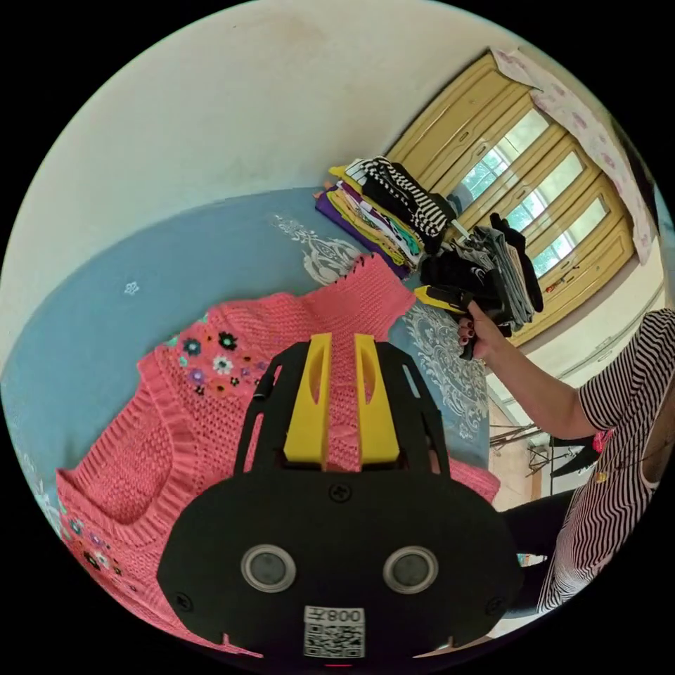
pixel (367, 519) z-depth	0.04m.
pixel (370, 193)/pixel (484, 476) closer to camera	Pixel (484, 476).
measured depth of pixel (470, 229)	1.04m.
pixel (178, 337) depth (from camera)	0.19m.
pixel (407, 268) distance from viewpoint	0.61m.
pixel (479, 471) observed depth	0.33m.
